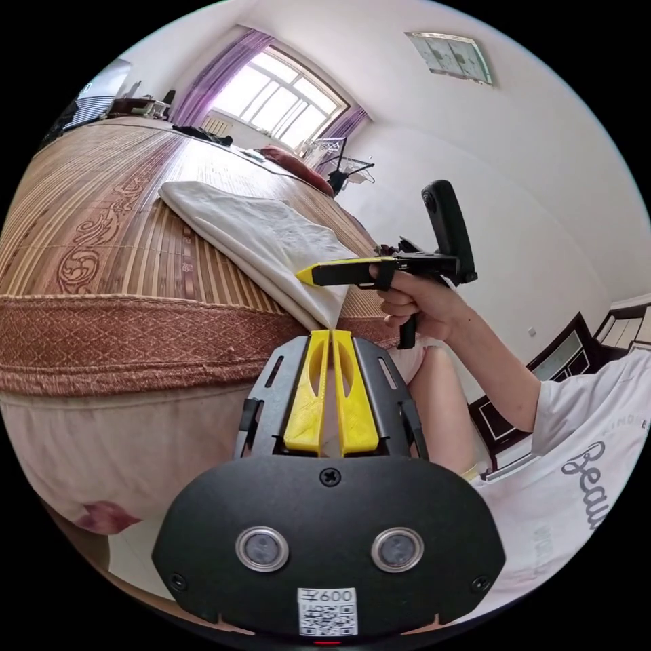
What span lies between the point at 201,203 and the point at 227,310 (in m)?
0.217

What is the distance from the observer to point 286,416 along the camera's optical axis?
74mm

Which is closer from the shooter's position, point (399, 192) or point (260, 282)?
point (260, 282)

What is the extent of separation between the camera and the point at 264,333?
0.198 meters

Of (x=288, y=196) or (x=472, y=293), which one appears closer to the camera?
(x=288, y=196)

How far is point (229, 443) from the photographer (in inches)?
4.92

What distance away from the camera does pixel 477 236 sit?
2310mm

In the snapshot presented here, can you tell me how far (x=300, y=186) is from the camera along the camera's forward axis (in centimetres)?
102.9

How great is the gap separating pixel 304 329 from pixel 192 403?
0.520ft

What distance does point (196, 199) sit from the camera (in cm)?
23.0

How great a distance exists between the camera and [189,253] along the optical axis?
18.5cm

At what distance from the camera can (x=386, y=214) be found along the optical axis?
3.424 m

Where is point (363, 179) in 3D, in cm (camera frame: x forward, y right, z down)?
(308.6, 69.8, -303.5)

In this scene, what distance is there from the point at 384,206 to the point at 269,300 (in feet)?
13.924

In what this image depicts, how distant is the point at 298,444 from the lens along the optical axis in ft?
0.209

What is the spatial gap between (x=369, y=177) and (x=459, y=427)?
434.6 cm

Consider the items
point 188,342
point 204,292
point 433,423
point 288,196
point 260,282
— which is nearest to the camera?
point 188,342

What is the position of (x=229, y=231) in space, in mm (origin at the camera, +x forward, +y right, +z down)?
(247, -151, -153)

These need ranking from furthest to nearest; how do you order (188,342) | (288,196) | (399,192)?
(399,192) > (288,196) > (188,342)

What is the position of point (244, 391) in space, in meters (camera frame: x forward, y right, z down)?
(0.154, -0.074, 0.052)

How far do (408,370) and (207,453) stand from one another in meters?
0.502

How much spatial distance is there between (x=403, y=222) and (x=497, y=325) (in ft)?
8.299

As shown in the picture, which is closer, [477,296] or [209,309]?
[209,309]
